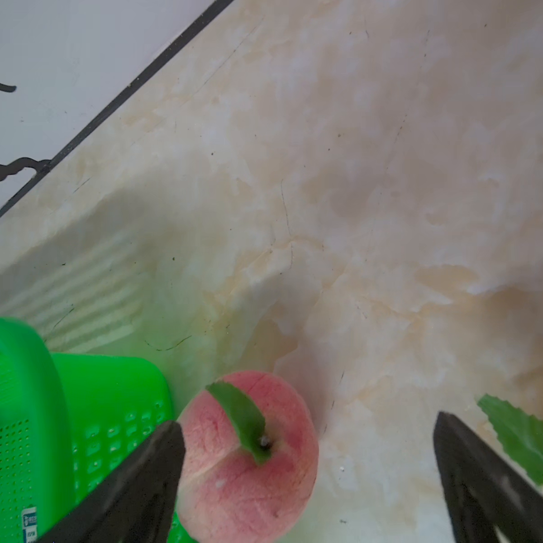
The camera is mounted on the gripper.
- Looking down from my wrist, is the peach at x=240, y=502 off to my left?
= yes
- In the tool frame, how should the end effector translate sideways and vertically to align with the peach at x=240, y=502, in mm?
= 27 left, 46 down
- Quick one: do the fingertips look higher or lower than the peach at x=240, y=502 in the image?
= higher
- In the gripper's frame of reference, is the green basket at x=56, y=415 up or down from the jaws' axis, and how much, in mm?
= 24 down
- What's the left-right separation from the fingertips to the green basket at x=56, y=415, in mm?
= 108 left
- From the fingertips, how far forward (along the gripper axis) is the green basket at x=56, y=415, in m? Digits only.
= 0.025
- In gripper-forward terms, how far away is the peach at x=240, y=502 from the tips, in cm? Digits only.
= 0.6
